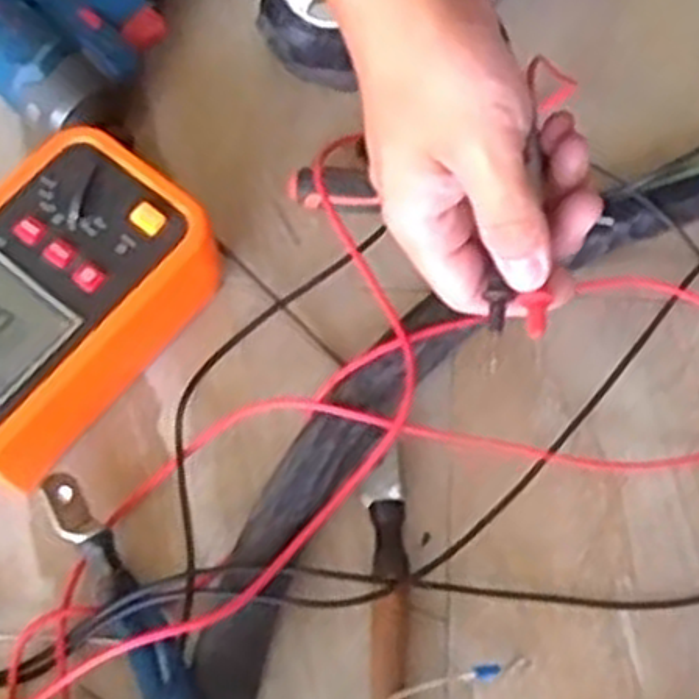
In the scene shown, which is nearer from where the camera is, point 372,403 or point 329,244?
point 372,403

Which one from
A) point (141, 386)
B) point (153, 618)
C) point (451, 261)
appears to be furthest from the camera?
point (141, 386)

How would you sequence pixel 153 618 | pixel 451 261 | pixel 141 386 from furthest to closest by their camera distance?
pixel 141 386 → pixel 153 618 → pixel 451 261

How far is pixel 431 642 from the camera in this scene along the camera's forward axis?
52.3 cm

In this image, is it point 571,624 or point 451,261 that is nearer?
point 451,261

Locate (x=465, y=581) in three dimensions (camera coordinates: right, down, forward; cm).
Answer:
(5.6, 11.1, 52.6)

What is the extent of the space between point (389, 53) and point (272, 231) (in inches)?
9.62

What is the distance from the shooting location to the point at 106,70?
59.8 cm

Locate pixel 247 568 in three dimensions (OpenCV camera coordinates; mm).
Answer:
(-47, 100, 508)

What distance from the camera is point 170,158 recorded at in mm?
615

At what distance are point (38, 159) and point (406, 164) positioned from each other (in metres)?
0.244

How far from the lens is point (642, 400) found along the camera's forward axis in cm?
56.4

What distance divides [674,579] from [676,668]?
42 mm

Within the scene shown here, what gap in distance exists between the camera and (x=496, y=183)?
14.83 inches

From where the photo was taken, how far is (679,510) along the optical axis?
54.3cm

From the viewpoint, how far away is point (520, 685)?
51.1 cm

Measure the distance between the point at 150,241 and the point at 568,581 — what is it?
262 millimetres

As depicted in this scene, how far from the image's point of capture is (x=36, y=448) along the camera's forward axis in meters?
0.526

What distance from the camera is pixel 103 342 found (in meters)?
0.523

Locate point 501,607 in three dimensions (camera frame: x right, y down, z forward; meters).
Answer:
(0.073, 0.123, 0.526)

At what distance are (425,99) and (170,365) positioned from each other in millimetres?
253

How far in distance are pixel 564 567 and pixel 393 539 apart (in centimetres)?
8.5

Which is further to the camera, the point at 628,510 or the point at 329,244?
the point at 329,244
